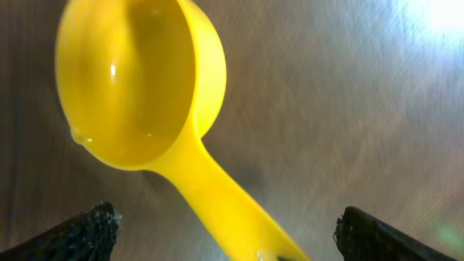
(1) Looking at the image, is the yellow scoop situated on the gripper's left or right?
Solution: Left
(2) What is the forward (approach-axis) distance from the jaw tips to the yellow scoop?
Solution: ~45 millimeters
